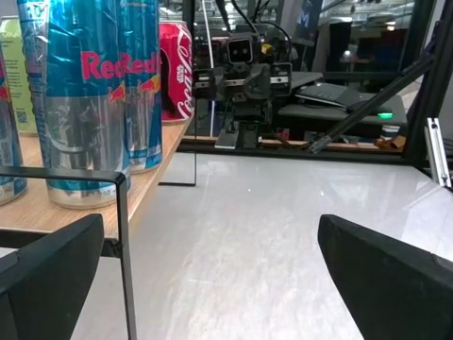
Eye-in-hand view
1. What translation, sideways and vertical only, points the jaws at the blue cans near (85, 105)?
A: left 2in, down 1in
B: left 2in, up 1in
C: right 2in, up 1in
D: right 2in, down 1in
B
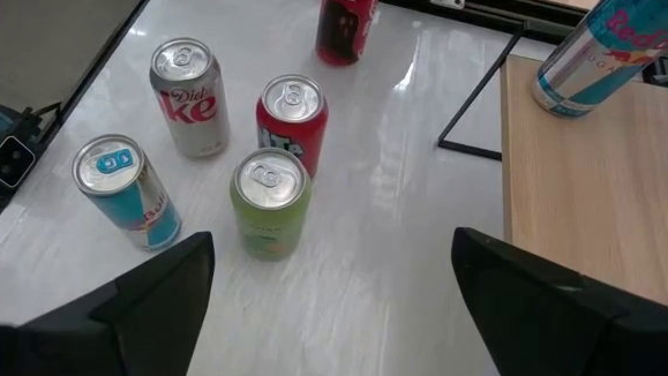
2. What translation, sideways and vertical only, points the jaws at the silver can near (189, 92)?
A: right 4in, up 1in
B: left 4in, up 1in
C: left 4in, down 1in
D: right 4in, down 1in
B
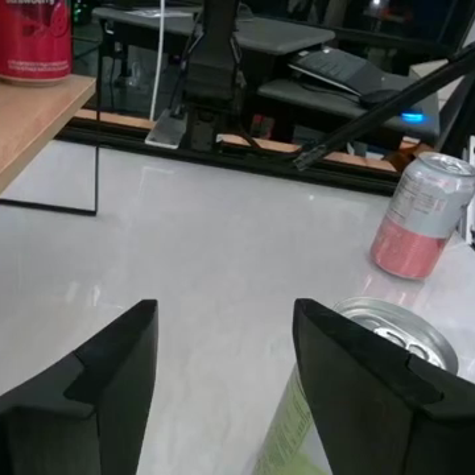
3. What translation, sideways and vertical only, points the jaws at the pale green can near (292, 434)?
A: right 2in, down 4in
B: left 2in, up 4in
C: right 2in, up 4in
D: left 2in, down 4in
A
